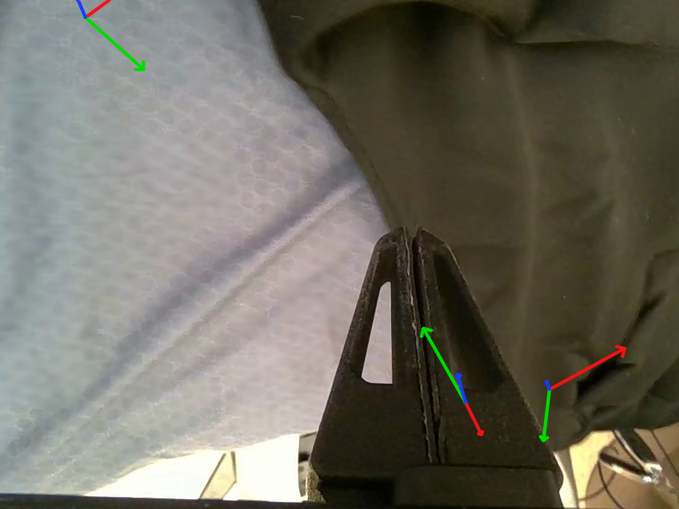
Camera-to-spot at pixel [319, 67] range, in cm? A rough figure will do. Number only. 17
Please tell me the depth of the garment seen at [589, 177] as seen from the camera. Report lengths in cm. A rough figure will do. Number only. 22
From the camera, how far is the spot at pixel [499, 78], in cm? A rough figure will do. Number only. 19
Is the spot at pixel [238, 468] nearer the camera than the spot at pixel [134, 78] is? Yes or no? no
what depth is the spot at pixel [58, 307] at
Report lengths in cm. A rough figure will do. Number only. 19
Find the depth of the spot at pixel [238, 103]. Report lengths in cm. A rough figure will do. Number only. 19
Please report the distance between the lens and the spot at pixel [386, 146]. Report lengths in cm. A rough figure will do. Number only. 19
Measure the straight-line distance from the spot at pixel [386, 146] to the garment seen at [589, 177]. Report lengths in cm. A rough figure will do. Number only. 11
